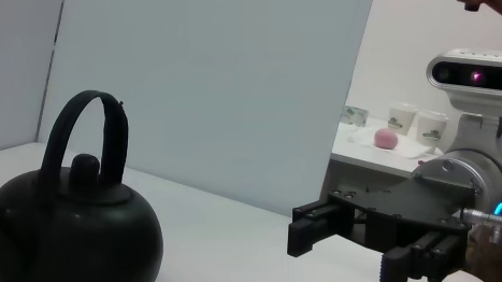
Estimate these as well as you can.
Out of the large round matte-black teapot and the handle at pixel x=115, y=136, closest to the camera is the large round matte-black teapot.
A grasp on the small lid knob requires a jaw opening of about 2.0 centimetres.
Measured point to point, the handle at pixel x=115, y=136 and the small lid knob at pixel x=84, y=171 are 4.7 centimetres apart.
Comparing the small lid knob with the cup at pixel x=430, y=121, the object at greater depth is the cup.
